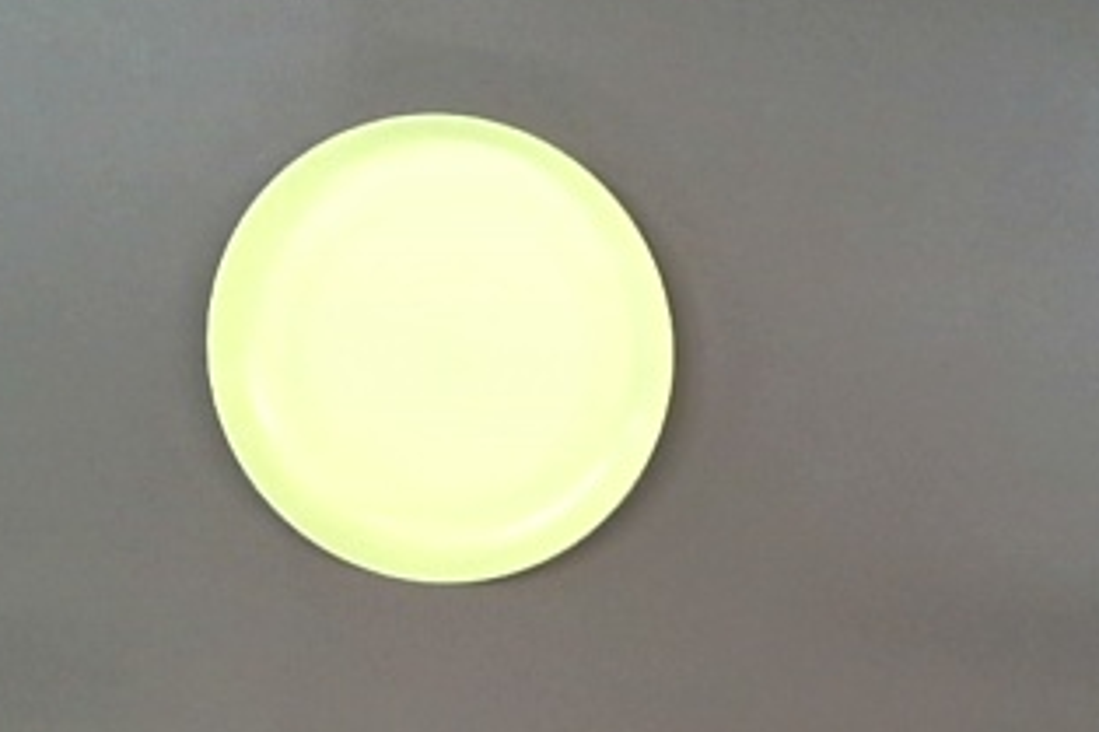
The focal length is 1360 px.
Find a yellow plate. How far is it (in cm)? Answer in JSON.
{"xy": [435, 316], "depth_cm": 55.1}
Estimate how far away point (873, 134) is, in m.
0.54
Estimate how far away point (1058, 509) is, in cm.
57.4
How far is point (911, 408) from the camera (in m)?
0.56
